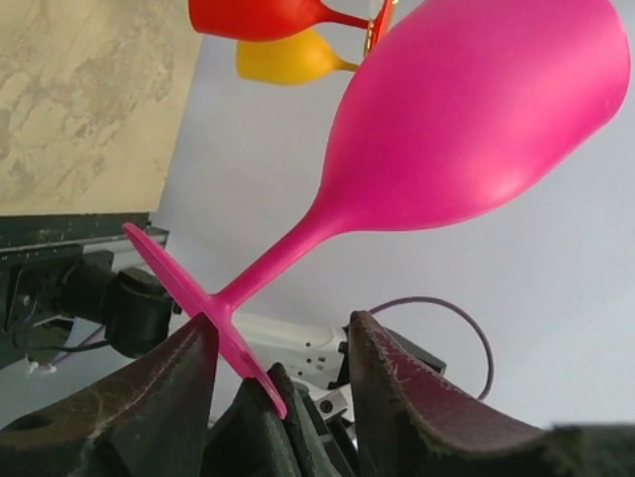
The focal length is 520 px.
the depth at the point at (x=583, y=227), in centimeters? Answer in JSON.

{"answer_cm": 83.1}

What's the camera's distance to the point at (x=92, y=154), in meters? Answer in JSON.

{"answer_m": 0.603}

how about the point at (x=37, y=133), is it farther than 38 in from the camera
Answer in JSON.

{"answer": false}

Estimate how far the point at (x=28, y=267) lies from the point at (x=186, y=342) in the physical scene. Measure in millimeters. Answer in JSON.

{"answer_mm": 489}

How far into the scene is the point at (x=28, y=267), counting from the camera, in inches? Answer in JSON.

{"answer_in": 20.6}

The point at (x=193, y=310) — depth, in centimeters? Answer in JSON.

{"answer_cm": 15.0}

